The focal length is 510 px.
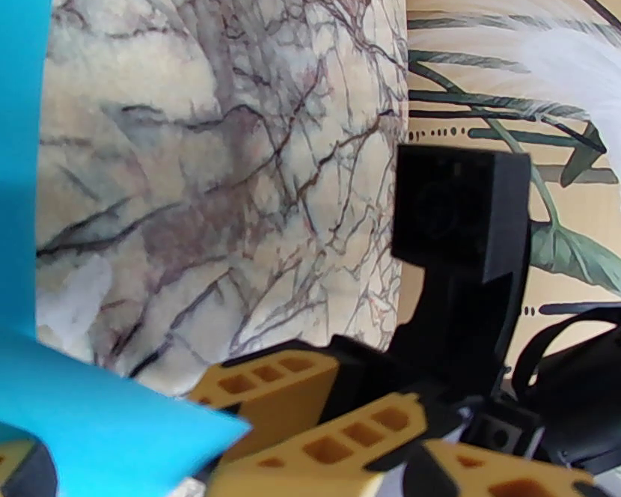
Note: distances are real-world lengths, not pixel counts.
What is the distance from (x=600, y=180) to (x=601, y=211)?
0.04 meters

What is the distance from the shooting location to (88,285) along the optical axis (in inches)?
5.78

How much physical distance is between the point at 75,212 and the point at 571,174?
0.63 meters

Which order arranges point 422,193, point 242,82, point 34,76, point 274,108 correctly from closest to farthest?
point 34,76 → point 422,193 → point 242,82 → point 274,108

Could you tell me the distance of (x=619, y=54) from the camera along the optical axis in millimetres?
534

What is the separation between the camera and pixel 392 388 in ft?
0.56

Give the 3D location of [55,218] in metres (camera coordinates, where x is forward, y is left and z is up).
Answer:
(0.131, 0.073, 0.008)

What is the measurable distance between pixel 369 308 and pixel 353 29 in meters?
0.26

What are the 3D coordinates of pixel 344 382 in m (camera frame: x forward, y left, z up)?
(0.162, -0.012, -0.044)

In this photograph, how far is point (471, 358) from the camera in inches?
6.72

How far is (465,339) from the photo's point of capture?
174mm

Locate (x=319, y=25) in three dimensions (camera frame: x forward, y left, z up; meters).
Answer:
(0.303, -0.009, 0.144)

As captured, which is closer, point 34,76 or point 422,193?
point 34,76

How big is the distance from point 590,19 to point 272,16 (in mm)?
541

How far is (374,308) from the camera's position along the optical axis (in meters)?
0.51

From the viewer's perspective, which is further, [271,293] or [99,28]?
[271,293]

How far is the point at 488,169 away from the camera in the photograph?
0.14 m

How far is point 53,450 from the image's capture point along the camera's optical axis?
90 millimetres

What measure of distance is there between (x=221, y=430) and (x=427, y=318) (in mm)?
100

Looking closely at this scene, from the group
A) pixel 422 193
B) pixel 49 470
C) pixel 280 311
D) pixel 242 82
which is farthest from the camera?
pixel 280 311

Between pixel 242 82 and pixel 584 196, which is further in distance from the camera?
pixel 584 196

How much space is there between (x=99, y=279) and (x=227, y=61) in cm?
11.3

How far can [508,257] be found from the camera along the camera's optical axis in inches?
6.14
